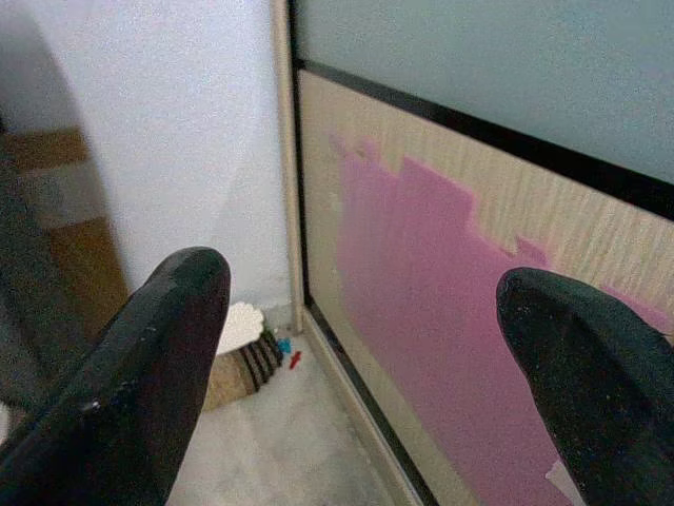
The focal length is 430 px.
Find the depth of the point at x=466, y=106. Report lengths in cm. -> Approximately 42.7 cm
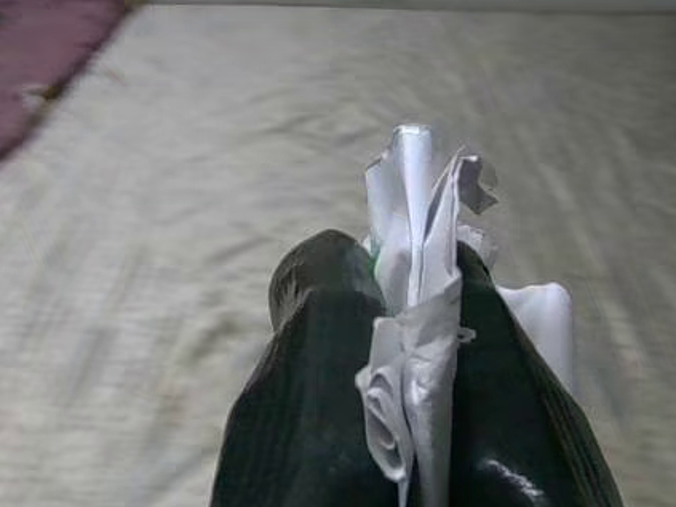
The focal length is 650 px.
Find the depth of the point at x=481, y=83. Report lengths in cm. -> Approximately 101.8 cm
